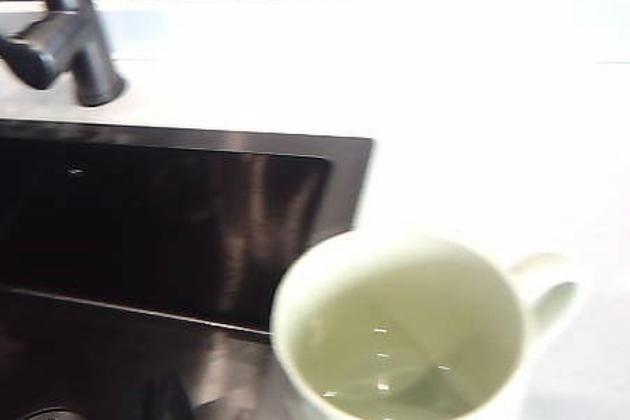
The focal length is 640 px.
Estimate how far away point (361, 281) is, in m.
0.271
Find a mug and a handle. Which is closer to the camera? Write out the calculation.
Mug: at (408, 340), depth ≈ 28.0 cm
Handle: at (548, 283), depth ≈ 24.9 cm
Depths: 24.9 < 28.0
Answer: handle
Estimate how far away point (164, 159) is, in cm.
48.8
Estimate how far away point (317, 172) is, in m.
0.443
